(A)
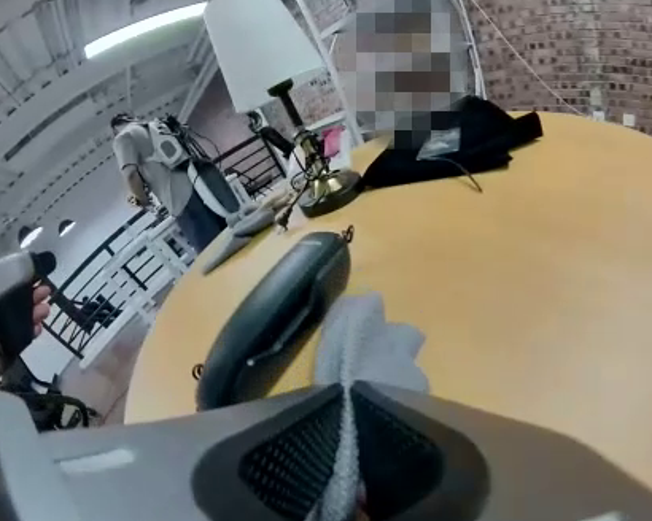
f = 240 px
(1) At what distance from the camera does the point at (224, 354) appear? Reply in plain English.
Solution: In camera coordinates, the point at (224, 354) has a depth of 6.9 inches.
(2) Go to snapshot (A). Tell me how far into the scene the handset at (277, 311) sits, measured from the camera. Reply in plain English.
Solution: The camera is separated from the handset at (277, 311) by 7.6 inches.
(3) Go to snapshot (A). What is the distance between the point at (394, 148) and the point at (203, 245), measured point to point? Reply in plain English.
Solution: A string stretched from the point at (394, 148) to the point at (203, 245) would measure 51.5 inches.
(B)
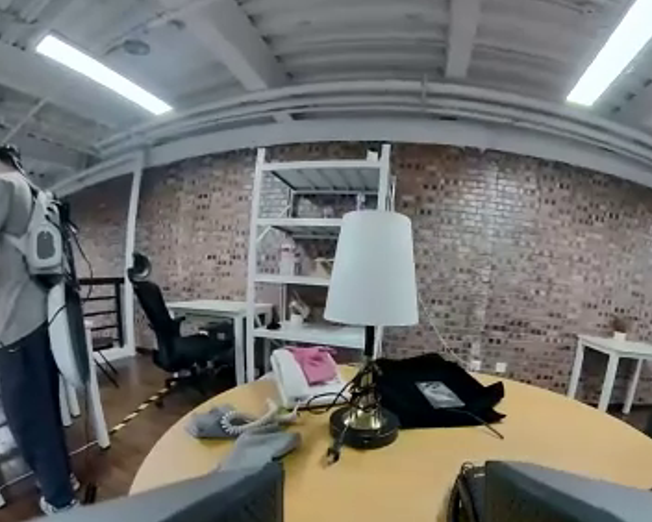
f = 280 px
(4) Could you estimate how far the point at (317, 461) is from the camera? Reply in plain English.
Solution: Looking through the camera, the point at (317, 461) is about 13.6 inches away.
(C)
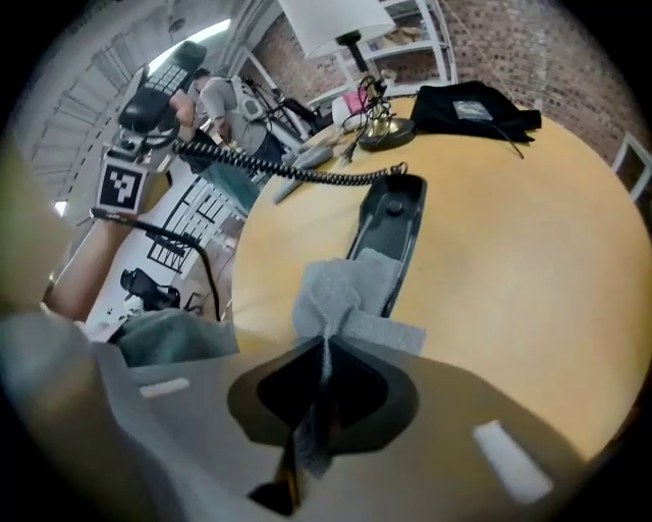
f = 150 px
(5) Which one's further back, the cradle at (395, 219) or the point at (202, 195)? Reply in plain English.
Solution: Of the two, the cradle at (395, 219) and the point at (202, 195), the farther is the point at (202, 195).
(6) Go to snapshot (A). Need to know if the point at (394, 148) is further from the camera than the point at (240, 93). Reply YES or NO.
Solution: YES
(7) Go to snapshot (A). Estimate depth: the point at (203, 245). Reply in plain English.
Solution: The point at (203, 245) lies at roughly 55.8 inches from the camera.
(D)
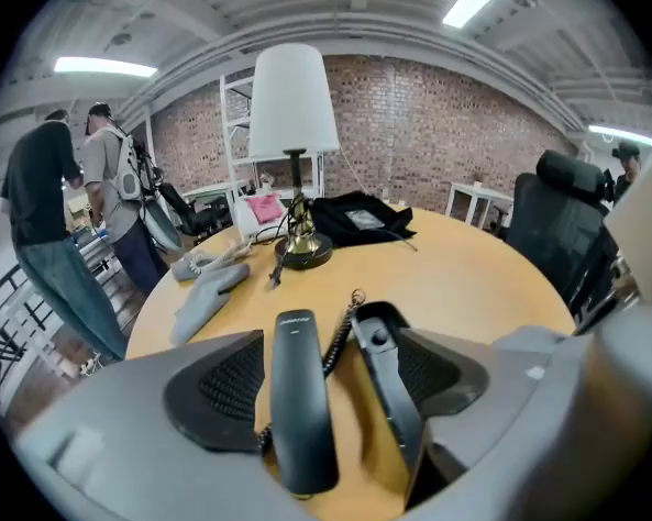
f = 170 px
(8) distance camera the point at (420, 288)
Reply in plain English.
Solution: The point at (420, 288) lies at roughly 10.5 inches from the camera.
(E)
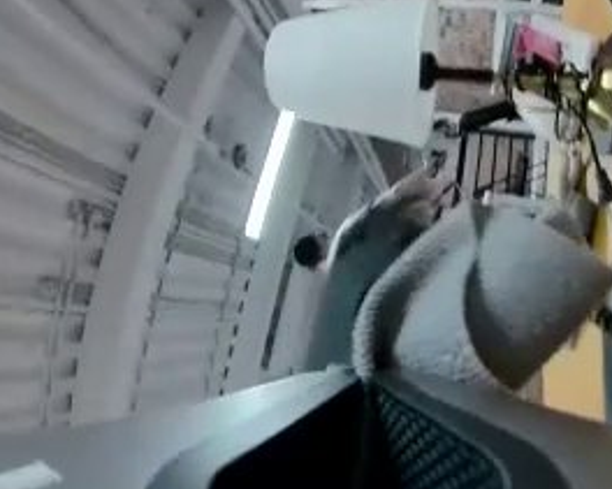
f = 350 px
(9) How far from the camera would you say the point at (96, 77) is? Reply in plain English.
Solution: The point at (96, 77) sits 71.9 inches from the camera.
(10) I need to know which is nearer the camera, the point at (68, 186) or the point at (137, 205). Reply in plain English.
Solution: In the depth comparison of the point at (68, 186) and the point at (137, 205), the closer one is the point at (68, 186).
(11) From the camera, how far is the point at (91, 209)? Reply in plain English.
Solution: Relative to the camera, the point at (91, 209) sits at a depth of 82.5 inches.
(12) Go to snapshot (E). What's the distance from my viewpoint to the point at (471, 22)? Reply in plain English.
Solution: The point at (471, 22) lies at roughly 87.7 inches from the camera.
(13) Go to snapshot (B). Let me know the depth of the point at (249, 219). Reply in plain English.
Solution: Along the camera's viewing axis, the point at (249, 219) is 113.6 inches out.
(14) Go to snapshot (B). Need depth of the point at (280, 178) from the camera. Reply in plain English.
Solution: From the lens, the point at (280, 178) is about 95.5 inches away.
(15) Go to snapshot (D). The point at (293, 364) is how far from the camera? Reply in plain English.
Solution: The photo places the point at (293, 364) at a depth of 5.6 inches.
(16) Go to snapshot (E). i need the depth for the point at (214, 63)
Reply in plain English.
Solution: Along the camera's viewing axis, the point at (214, 63) is 88.0 inches out.
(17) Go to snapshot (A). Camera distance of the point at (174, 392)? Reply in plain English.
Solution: The estimated depth of the point at (174, 392) from the camera is 9.4 inches.
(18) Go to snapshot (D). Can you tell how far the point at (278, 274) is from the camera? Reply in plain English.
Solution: Along the camera's viewing axis, the point at (278, 274) is 11.2 inches out.
